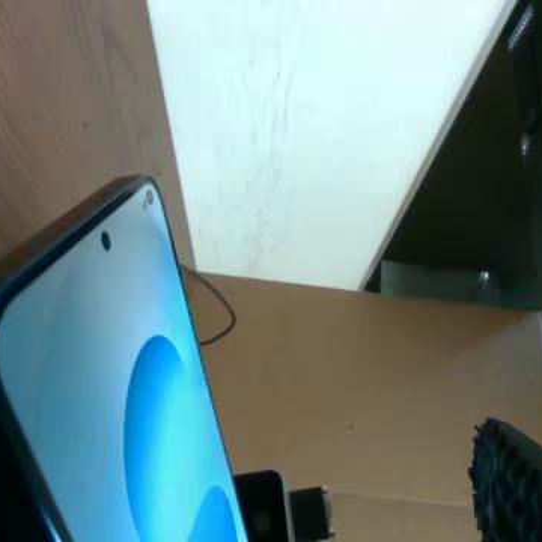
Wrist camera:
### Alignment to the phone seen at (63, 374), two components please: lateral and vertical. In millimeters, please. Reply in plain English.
Needs 31 mm to the left and 30 mm up to point at the phone seen at (63, 374).

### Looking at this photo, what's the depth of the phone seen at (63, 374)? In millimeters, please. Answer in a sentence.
The depth is 66 mm.

